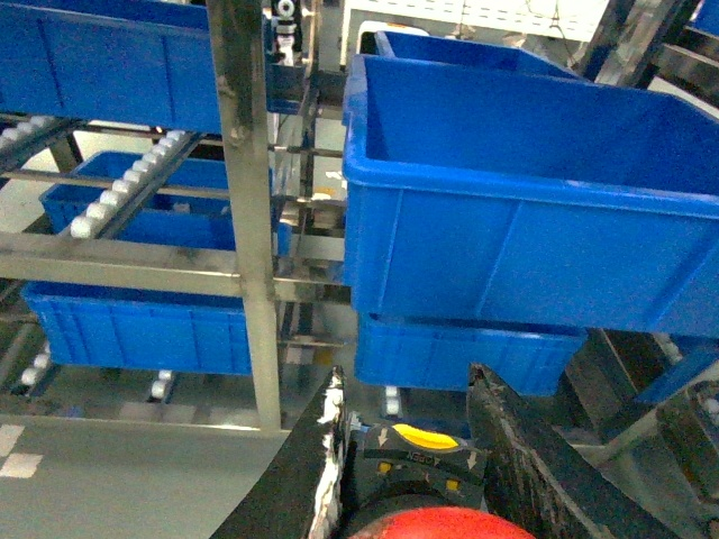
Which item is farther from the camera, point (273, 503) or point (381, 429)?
point (381, 429)

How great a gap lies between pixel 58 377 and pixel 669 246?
1058 mm

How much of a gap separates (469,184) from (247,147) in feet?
0.611

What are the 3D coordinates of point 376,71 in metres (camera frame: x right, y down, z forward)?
(0.010, -0.288, 0.625)

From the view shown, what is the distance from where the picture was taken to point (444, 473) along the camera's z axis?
0.269ft

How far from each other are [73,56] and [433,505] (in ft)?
2.982

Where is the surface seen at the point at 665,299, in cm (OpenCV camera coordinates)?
(29.1, 2.0, 44.3)

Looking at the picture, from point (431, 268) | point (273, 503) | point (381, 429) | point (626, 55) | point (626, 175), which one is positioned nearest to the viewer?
point (273, 503)

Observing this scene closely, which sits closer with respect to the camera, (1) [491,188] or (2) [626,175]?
(1) [491,188]

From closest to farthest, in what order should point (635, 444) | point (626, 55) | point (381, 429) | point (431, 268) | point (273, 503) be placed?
point (273, 503), point (381, 429), point (431, 268), point (635, 444), point (626, 55)

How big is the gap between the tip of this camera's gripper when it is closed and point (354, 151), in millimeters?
295

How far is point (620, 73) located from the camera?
3.196 ft

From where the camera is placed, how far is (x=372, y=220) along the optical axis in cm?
38.0

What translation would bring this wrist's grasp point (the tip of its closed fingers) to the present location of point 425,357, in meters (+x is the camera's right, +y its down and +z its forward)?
(0.093, 0.122, 0.734)

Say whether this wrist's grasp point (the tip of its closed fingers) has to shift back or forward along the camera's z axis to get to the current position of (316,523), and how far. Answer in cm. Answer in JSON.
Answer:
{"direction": "back", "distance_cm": 3.5}

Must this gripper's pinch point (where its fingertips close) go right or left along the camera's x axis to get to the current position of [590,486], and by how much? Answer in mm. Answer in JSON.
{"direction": "right", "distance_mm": 23}

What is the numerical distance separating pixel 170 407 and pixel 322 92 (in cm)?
79.4

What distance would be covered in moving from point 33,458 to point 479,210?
1.003 metres

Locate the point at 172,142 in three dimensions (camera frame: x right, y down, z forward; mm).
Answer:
(-335, -234, 770)

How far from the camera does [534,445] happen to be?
0.072m

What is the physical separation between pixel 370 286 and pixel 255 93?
0.630 ft

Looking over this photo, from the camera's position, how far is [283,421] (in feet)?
2.667

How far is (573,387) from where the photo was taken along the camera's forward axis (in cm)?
97.2

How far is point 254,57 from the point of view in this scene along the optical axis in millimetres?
333

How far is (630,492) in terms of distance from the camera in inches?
39.02

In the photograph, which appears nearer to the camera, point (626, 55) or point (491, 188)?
point (491, 188)

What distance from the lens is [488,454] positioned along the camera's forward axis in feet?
0.266
